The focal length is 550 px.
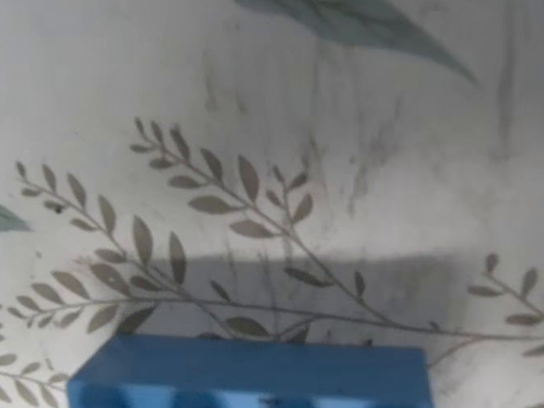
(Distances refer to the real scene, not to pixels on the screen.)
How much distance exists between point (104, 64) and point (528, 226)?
78 millimetres

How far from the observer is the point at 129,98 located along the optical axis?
0.334 feet

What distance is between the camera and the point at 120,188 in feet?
0.346

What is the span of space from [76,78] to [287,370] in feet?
0.201

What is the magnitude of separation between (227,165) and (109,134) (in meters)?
0.023

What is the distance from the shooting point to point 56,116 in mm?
105

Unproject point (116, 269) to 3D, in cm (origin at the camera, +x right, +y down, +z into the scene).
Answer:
(-3.1, 1.3, 10.9)

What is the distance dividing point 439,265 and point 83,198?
0.068m

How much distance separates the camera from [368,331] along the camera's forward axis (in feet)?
0.333

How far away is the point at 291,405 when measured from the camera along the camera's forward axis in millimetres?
87

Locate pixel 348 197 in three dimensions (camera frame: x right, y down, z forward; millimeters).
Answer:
(14, -1, 98)

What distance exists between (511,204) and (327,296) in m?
0.036

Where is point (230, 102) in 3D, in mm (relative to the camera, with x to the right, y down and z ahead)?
(-7, -16, 99)

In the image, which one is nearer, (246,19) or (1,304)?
(246,19)

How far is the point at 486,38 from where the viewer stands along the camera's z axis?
8.9 cm

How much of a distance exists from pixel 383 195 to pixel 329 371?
0.100ft

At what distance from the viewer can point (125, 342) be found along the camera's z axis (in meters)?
0.107

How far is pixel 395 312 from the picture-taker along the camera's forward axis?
0.328 feet

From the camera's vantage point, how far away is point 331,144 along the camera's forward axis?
9.7cm
